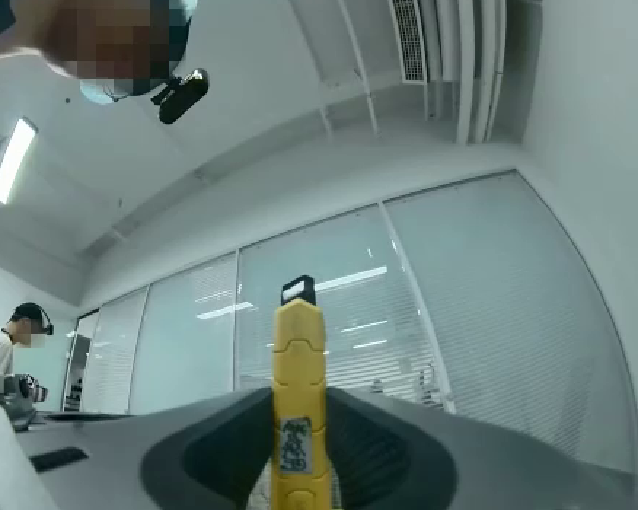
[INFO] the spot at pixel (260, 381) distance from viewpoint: 95 cm
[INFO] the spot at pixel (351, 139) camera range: 164 cm
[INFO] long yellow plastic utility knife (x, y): (297, 407)
